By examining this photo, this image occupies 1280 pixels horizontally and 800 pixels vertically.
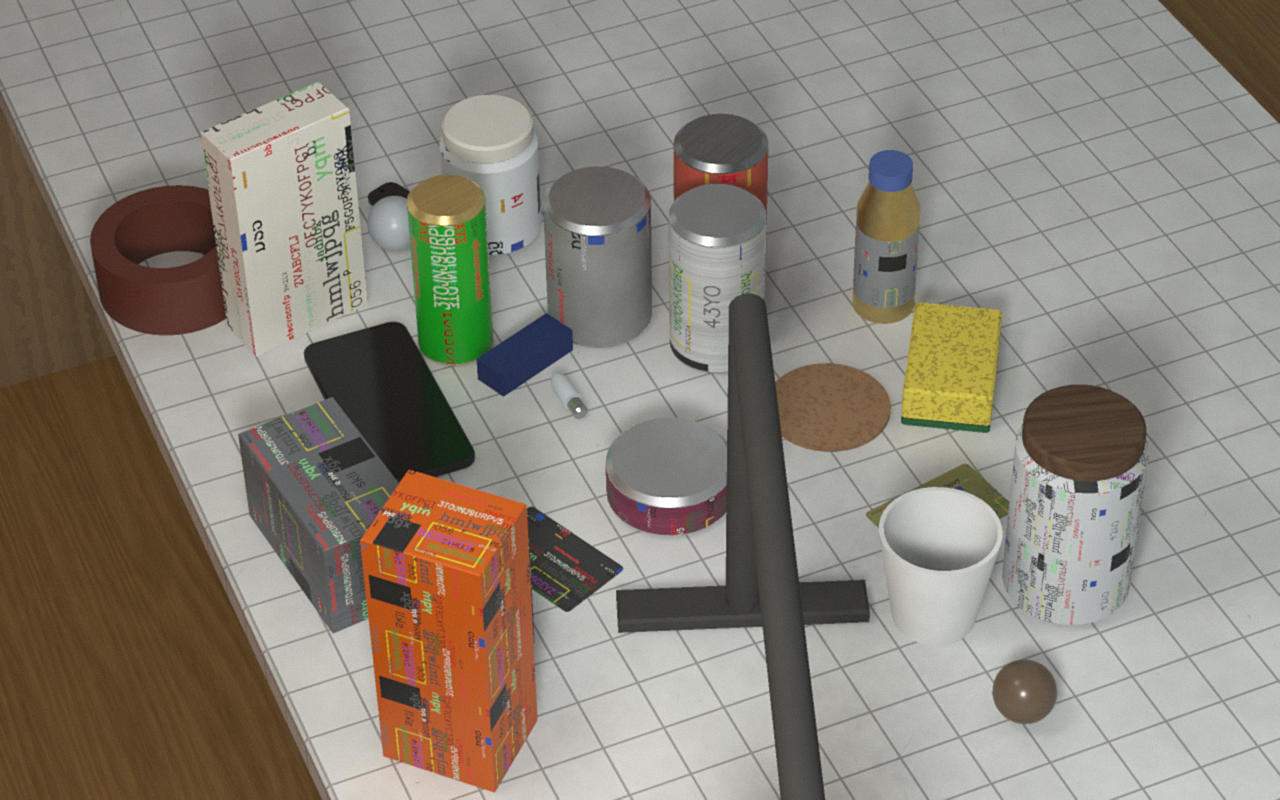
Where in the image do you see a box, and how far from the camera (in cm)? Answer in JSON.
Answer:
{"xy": [317, 503], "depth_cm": 187.9}

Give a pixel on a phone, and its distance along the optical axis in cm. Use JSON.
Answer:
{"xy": [391, 399], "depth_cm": 204.9}

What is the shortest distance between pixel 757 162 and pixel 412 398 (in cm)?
28.8

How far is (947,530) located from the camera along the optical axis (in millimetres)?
1897

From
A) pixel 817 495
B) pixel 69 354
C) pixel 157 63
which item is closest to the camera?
pixel 817 495

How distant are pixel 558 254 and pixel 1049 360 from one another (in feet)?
1.150

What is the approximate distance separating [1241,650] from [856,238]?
0.408m

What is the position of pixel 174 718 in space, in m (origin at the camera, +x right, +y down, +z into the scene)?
(-0.430, 0.294, 2.758)

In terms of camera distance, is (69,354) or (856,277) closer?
(856,277)

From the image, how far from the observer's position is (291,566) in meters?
1.929

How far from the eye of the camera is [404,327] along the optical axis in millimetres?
2104

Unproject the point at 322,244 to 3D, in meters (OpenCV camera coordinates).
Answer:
(-0.220, -0.108, 2.073)

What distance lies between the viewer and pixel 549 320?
6.860ft

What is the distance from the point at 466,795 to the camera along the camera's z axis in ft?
5.907

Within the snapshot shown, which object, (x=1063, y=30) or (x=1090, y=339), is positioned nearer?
(x=1090, y=339)

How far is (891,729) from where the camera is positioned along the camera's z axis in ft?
6.021

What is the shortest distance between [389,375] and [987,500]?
0.421m

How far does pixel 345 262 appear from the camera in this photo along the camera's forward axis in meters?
2.097

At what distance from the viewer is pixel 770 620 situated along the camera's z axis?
1541 millimetres
